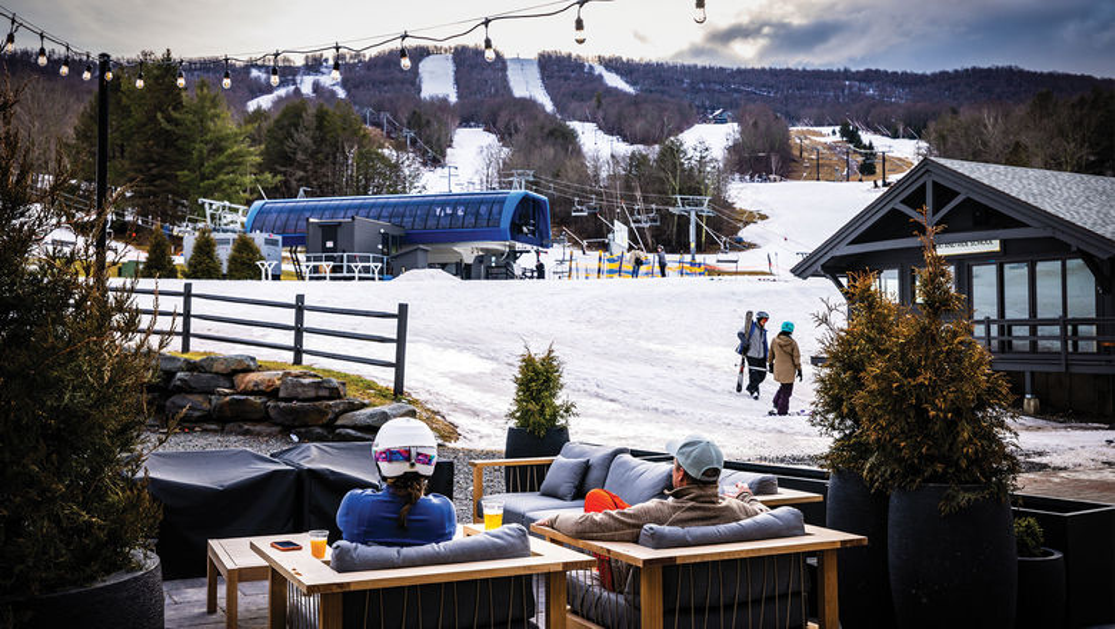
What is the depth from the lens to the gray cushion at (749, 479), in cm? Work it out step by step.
Edge pixels: (719, 480), (778, 486)
True size across the line of sight ~ 35.8 cm
Size in the image = sqrt((778 - 719)**2 + (486 - 480)**2) = 59 px
Focal length ~ 900 px
Depth = focal length * true size / size in the image = 900 * 35.8 / 59 = 546.1 cm
